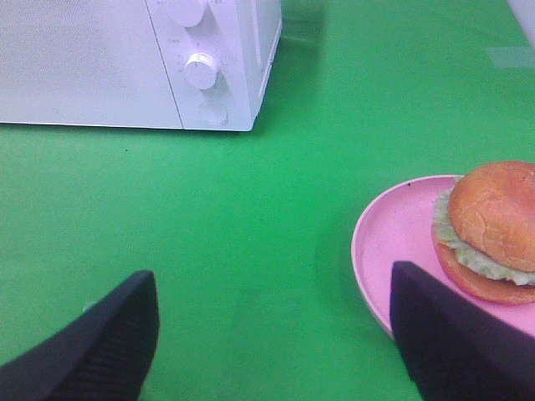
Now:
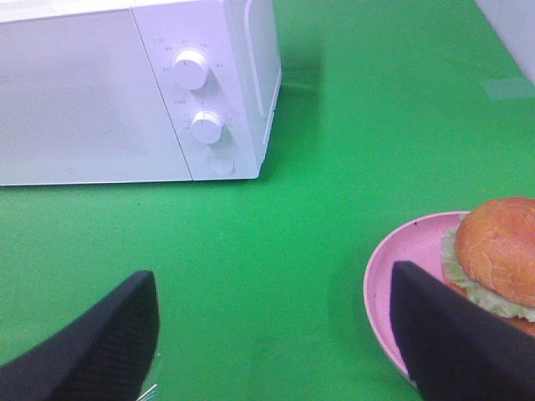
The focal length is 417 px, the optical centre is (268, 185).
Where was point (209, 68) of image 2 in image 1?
[207, 3]
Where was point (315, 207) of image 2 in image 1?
[308, 164]
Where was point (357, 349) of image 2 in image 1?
[341, 304]
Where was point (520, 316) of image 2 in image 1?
[508, 278]
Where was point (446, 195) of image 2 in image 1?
[441, 159]
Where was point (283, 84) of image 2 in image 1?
[283, 37]
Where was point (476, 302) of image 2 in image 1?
[466, 265]
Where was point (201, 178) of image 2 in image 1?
[192, 127]
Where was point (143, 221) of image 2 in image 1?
[130, 168]
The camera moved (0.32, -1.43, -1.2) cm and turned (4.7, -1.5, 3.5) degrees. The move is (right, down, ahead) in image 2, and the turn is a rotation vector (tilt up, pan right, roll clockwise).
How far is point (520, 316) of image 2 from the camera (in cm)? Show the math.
Match in image 1: (508, 278)
Lens distortion: small
Corrected for the turn = (508, 278) rotated by (-4.7, 1.5, -3.5) degrees = (535, 301)
Disparity in x = 535 - 520 = 15 px
Pixels from centre = 535 - 268 = 267 px
Depth = (focal length * move right - pixels from centre * move ahead) / disparity = (417 * 0.32 - 267 * (-1.2)) / 15 = (133.44 - (-320.4)) / 15 = 453.84 / 15 = 30.3 cm
